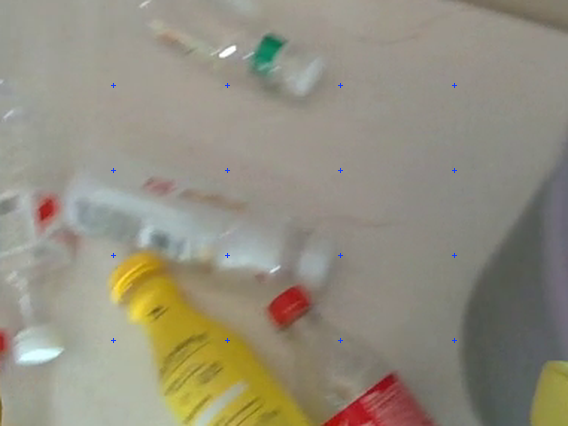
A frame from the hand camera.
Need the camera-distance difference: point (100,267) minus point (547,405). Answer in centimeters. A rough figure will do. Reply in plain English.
Something like 37 centimetres.
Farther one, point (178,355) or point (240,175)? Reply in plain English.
That's point (240,175).
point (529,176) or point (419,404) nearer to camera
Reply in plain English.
That's point (419,404).
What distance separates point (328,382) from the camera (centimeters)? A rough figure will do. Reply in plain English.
It's 38 centimetres away.
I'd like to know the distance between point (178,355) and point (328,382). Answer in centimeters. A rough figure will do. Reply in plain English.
Around 10 centimetres.
